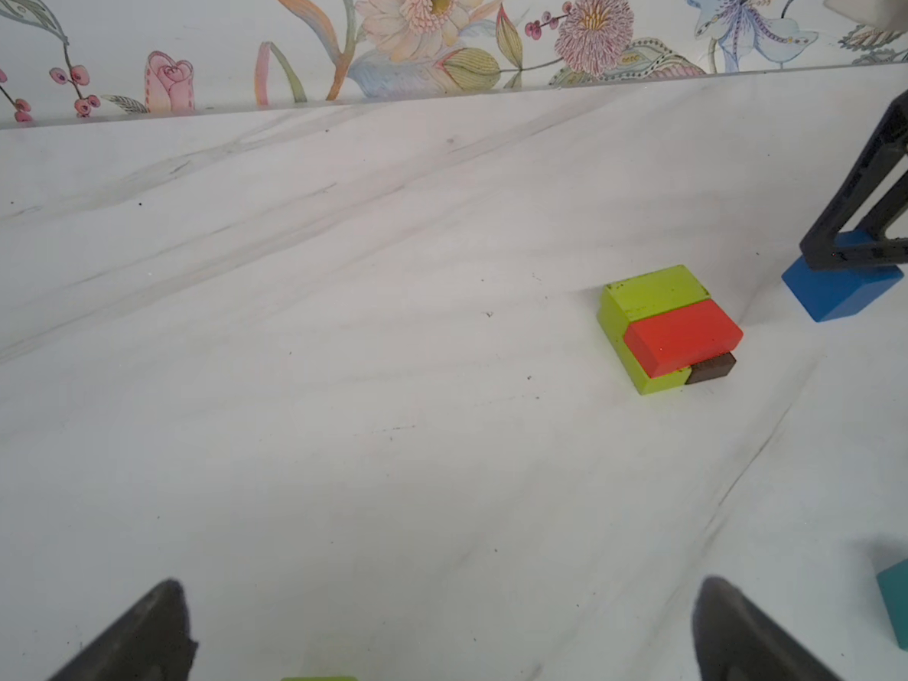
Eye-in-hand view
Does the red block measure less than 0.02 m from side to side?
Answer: no
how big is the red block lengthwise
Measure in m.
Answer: The actual length of the red block is close to 0.064 m.
